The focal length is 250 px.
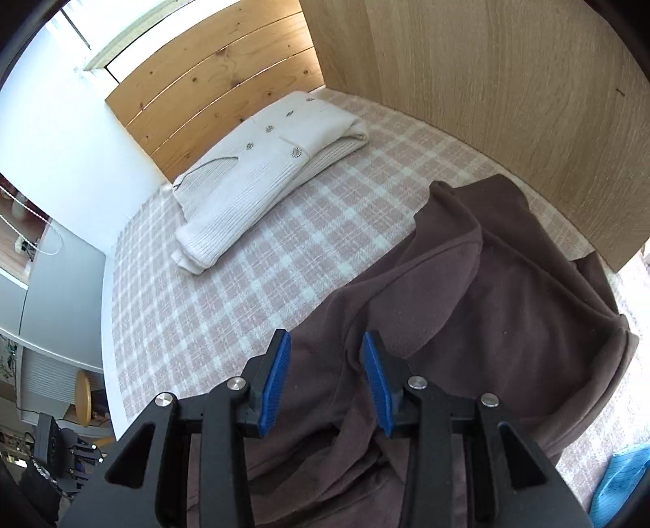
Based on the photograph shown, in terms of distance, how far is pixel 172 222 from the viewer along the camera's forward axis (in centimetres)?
34.3

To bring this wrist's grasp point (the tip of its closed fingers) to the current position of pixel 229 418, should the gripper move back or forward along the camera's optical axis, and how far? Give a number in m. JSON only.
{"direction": "back", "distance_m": 0.071}

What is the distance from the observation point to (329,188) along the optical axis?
9.63 inches

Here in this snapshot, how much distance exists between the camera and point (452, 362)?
0.14m

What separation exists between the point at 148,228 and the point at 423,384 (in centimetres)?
49.0

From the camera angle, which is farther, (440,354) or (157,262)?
(157,262)

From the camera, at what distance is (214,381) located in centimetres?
19.8

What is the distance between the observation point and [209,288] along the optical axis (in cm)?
24.7

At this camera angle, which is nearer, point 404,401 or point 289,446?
point 404,401

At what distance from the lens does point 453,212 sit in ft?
0.56

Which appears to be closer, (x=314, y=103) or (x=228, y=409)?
(x=228, y=409)

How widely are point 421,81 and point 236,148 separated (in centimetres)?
25.0

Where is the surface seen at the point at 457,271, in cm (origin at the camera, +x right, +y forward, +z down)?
(8.2, 14.0, 0.1)

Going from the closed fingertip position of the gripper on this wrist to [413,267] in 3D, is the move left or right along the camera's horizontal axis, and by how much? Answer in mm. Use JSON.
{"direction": "right", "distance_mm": 53}

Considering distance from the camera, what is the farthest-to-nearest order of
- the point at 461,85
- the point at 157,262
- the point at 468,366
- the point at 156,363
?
the point at 157,262
the point at 156,363
the point at 461,85
the point at 468,366

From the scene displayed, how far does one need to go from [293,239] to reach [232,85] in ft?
1.19

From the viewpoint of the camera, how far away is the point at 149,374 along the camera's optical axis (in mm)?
231

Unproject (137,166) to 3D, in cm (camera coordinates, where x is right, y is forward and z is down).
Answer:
(-41.2, 39.3, -22.7)

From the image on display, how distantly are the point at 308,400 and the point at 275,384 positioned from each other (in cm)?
8.5

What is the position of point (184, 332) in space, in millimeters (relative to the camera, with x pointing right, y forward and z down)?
(-155, 236, 67)

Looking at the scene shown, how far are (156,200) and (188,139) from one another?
0.477 feet

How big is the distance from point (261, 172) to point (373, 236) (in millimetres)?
137

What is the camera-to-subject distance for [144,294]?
0.30 metres

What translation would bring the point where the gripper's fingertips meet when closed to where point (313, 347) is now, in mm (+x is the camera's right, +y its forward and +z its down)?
(-9, 31, 15)

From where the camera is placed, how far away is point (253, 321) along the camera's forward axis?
8.31 inches

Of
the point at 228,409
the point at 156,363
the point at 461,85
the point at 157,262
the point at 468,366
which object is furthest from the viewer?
the point at 157,262

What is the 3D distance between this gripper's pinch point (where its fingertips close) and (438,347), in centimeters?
7.8
